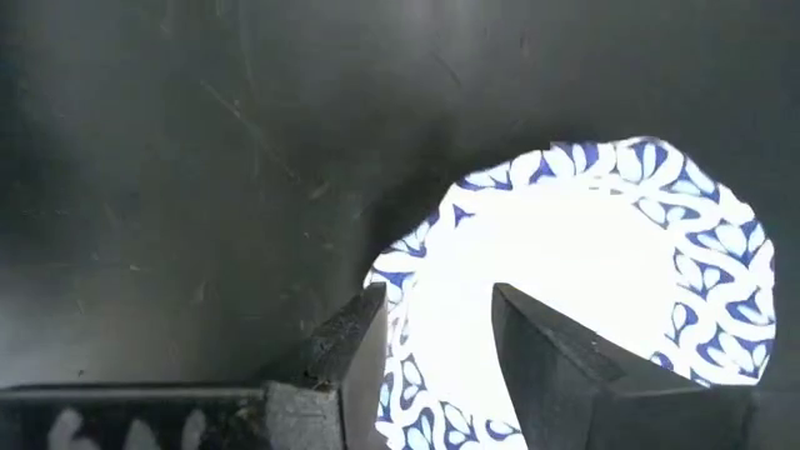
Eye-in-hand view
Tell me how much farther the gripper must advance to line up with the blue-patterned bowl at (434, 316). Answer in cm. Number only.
5.9
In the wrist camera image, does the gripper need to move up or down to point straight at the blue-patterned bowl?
down
